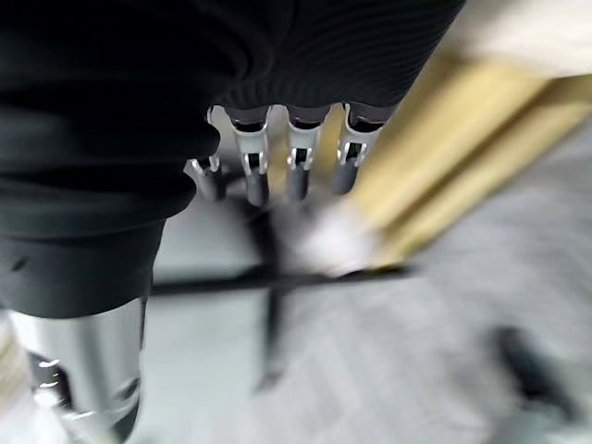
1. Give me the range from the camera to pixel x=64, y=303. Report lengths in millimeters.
63 mm
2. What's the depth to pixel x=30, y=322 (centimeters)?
6.3 cm
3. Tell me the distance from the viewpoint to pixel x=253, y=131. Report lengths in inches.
5.6 in
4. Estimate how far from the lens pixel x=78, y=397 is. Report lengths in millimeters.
74 mm
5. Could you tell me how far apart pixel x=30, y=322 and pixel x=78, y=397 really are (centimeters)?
2.5 cm
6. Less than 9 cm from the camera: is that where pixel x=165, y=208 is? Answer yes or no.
yes
